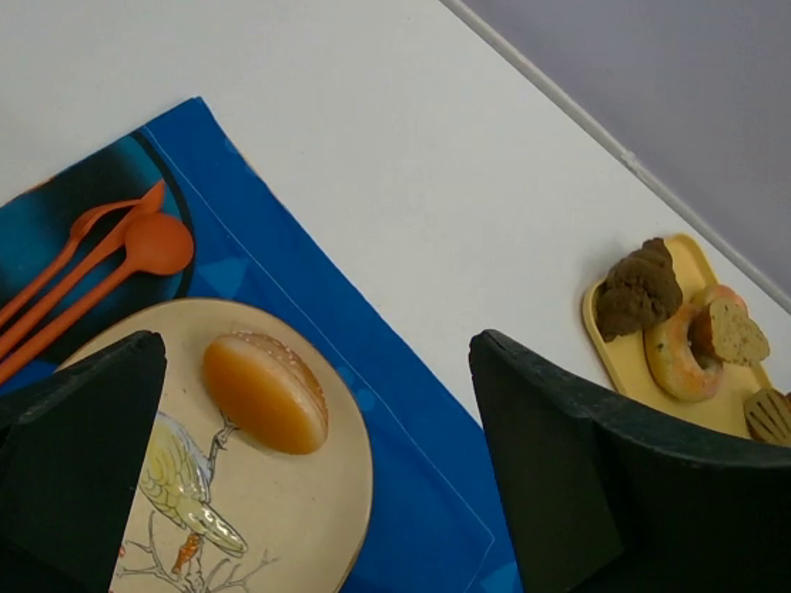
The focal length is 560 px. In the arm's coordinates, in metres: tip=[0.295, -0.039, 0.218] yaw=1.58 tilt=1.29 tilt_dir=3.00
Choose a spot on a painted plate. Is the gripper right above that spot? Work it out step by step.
Painted plate: at (241, 529)
Spot straight below the gripper: (169, 421)
Offset right in the image ≈ 0.045 m
Offset up in the image ≈ -0.057 m
Image right, in the arm's axes = (cos(yaw), sin(yaw)) = (cos(1.58), sin(1.58)) = (-0.009, 1.000)
Image up, in the arm's axes = (-sin(yaw), cos(yaw)) = (-1.000, -0.009)
Move = offset right × image right + offset up × image up = 0.045 × (-0.009, 1.000) + (-0.057) × (-1.000, -0.009) = (0.057, 0.046) m
Target = tip + move = (0.295, -0.039) + (0.057, 0.046) = (0.352, 0.007) m
Length of the move = √(0.057² + 0.046²) = 0.073 m
Lined up (within 0.02 m)? 0.073 ≥ 0.02, so no
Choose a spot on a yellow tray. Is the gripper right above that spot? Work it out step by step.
Yellow tray: at (622, 355)
Spot straight below the gripper: (169, 421)
Offset right in the image ≈ 0.400 m
Offset up in the image ≈ 0.076 m
Image right, in the arm's axes = (cos(yaw), sin(yaw)) = (cos(1.58), sin(1.58)) = (-0.009, 1.000)
Image up, in the arm's axes = (-sin(yaw), cos(yaw)) = (-1.000, -0.009)
Move = offset right × image right + offset up × image up = 0.400 × (-0.009, 1.000) + 0.076 × (-1.000, -0.009) = (-0.080, 0.399) m
Target = tip + move = (0.295, -0.039) + (-0.080, 0.399) = (0.215, 0.360) m
Length of the move = √((-0.080)² + 0.399²) = 0.407 m
Lined up (within 0.02 m)? 0.407 ≥ 0.02, so no
